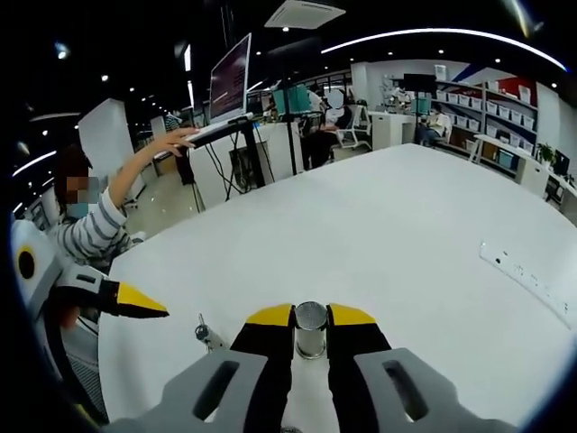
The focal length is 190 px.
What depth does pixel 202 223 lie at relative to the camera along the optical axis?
350 mm

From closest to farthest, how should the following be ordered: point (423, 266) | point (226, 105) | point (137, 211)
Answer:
point (423, 266) < point (226, 105) < point (137, 211)

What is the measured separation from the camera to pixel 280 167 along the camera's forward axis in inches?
77.28

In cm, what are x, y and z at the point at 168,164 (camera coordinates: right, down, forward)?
(-334.6, -142.0, 385.2)

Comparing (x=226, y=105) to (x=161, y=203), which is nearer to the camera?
(x=226, y=105)

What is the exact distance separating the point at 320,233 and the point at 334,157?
238.2cm

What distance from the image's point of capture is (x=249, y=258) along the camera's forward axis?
0.26 metres

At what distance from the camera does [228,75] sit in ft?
1.36

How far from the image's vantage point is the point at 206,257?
10.39 inches

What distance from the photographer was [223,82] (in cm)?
45.1

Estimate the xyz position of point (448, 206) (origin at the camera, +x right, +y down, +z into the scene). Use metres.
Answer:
(0.300, -0.029, 0.300)

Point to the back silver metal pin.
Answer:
[311, 333]

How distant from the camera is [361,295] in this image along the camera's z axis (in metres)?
0.19

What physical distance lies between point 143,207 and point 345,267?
363.3 cm

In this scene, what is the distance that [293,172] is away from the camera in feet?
6.21

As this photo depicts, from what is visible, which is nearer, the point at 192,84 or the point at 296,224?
the point at 296,224

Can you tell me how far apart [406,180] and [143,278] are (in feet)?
1.91

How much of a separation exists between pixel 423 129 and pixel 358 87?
2.85 meters
